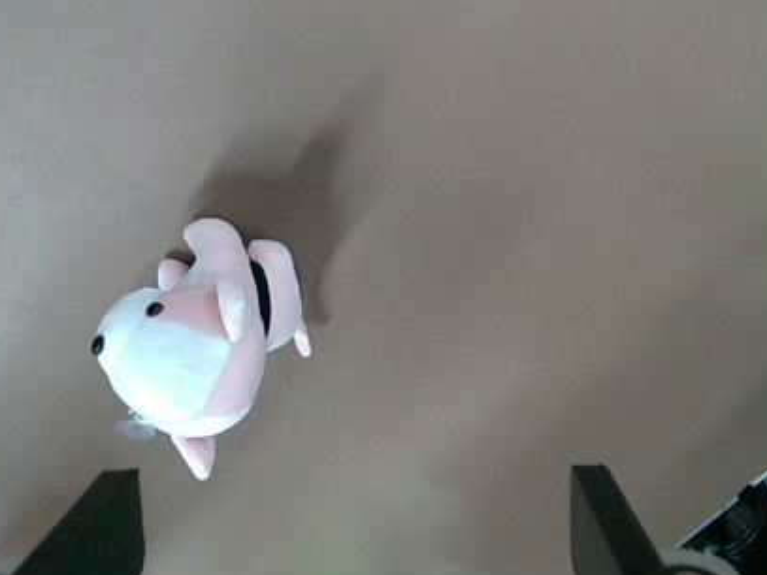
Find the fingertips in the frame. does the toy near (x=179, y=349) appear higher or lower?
higher
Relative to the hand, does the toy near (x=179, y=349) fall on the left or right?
left
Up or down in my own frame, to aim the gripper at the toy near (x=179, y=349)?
down
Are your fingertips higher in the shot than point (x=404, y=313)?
no
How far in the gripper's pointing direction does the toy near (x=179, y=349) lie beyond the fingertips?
293 mm
